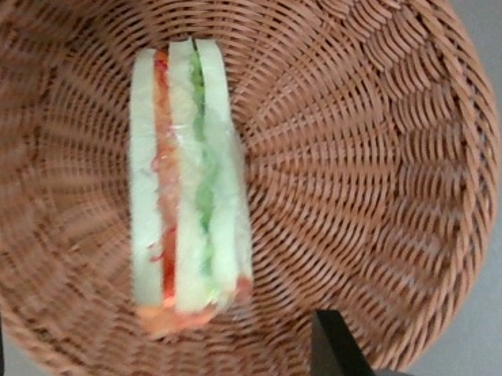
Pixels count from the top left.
Question: What's the lateral misalignment of the basket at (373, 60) relative to the jaws?
Answer: 10.9 cm to the right.

Question: How far above or below the gripper's pointing line is the sandwich in the wrist camera image?
Answer: 1.9 cm up.

Question: how far do the fingers have to go forward to get to the basket
Answer: 14.1 cm.

Question: How far forward along the gripper's axis does the sandwich sit relative to the gripper's fingertips?
Answer: 8.6 cm.

